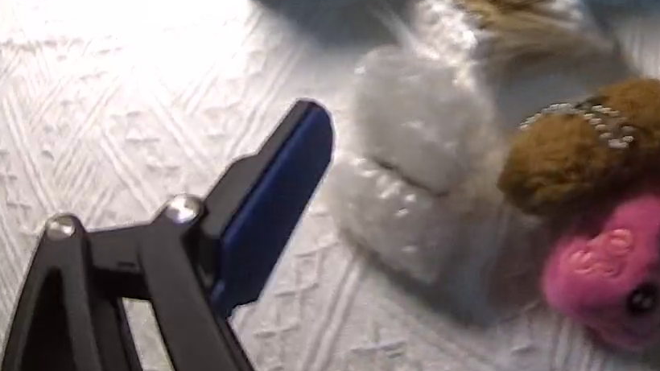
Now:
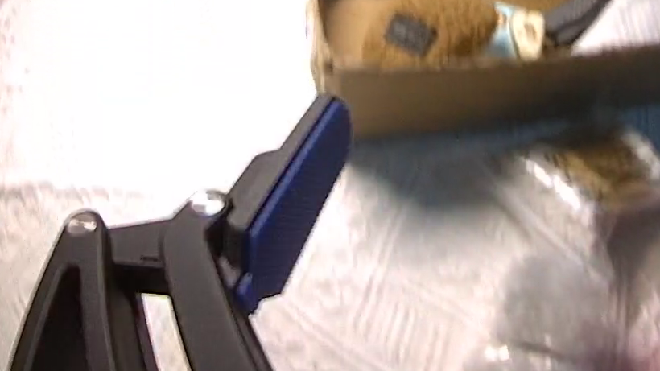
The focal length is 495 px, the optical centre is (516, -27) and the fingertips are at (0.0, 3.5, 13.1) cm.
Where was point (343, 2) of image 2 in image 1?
out of view
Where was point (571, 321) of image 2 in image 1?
[425, 135]
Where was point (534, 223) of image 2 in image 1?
[416, 49]
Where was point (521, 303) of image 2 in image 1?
[371, 110]
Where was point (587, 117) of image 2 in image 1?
out of view
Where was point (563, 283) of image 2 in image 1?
[418, 89]
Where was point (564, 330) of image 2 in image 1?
[415, 145]
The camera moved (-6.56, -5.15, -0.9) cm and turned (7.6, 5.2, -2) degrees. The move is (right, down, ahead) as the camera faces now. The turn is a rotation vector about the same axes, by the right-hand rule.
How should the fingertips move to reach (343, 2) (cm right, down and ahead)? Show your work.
Same point in image 1: out of view, so can't triangulate
Depth by eye: about 29.4 cm
Right of the camera: about -10.8 cm
Down from the camera: about 1.8 cm
From the fingertips = (right, down, depth) - fingertips = (-10.8, 1.8, 29.4) - (0.0, 3.5, 13.1) = (-10.8, -1.7, 16.3) cm
If I closed now, would that point be between the fingertips? no
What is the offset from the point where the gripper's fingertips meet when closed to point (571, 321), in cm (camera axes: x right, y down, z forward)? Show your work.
Same point in image 1: (425, 135)
Lens distortion: too large to triangulate
Depth by eye: about 13.5 cm
Right of the camera: about 1.8 cm
Down from the camera: about 11.7 cm
From the fingertips = (right, down, depth) - fingertips = (1.8, 11.7, 13.5) - (0.0, 3.5, 13.1) = (1.8, 8.2, 0.4) cm
If I closed now, would that point be between the fingertips? no
